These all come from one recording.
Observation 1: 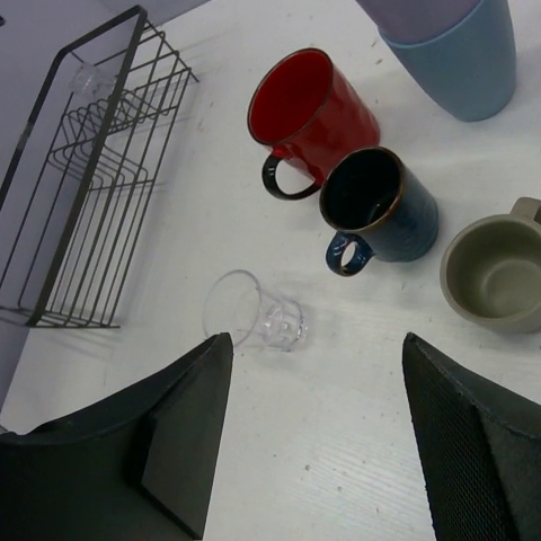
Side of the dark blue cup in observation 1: right.
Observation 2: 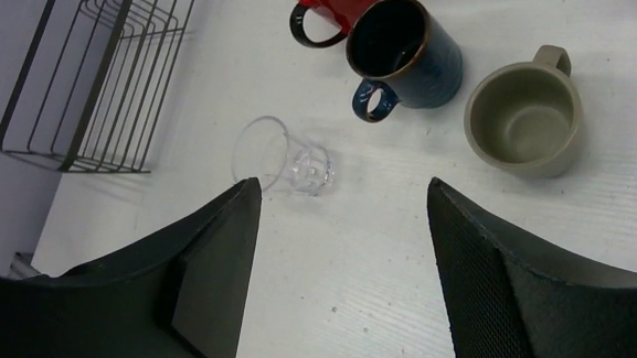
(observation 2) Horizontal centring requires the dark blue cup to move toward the left.
